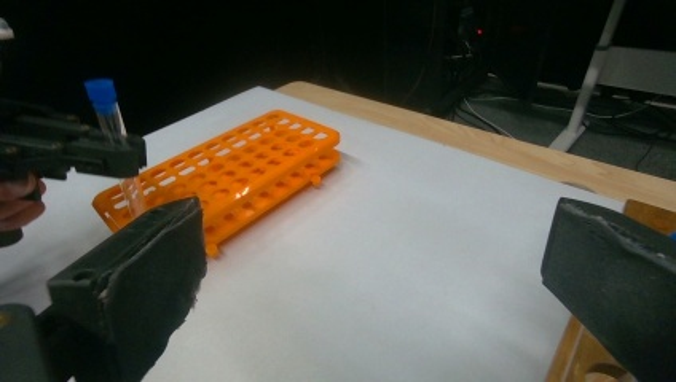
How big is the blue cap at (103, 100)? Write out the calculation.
Physical size ≈ 2.2 cm
Edge pixels: (97, 80), (108, 113)
Size in the image = √((108 - 97)² + (113 - 80)²) = 35 px
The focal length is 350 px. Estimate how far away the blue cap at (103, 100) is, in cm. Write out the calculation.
Depth = focal length × physical size / size in the image = 350 × 2.2 / 35 = 22.0 cm
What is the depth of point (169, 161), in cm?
38.2
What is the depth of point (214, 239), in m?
0.322
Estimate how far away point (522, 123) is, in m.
1.698
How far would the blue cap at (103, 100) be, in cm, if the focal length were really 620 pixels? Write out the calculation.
Depth = focal length × physical size / size in the image = 620 × 2.2 / 35 = 39.0 cm
